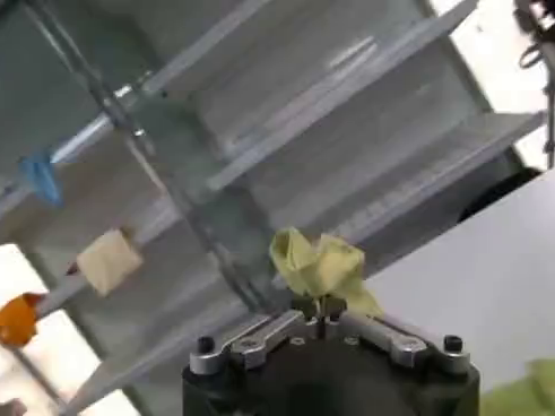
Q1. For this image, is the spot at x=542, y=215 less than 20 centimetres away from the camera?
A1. no

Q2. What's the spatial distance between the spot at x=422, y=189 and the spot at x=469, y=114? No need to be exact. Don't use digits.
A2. forty-nine centimetres

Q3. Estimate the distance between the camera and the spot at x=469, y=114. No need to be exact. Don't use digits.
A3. one hundred thirty-two centimetres

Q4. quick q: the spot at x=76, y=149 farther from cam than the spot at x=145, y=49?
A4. no

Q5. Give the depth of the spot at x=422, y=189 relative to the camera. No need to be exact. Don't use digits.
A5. one hundred four centimetres

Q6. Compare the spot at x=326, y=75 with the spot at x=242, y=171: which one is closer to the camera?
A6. the spot at x=242, y=171

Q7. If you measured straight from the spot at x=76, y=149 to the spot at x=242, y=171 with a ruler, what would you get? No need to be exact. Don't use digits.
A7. fifty-two centimetres

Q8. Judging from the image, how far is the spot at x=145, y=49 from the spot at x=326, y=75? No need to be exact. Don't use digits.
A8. sixty-eight centimetres

